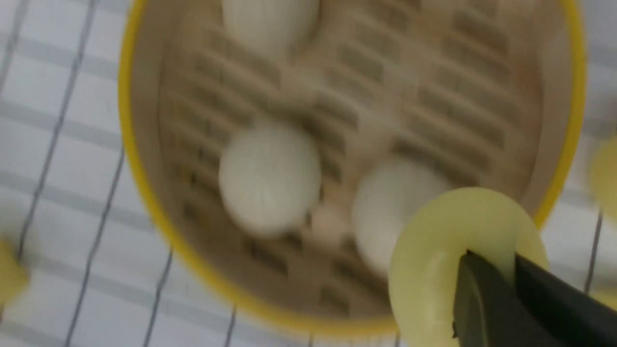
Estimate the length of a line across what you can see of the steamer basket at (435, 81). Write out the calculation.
Real size ≈ 21.4 cm
Edges: (131, 167), (568, 167)
Size in pixels = 568 - 131 = 437 px
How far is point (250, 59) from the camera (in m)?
0.260
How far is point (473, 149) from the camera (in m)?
0.237
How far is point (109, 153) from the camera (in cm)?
30.6
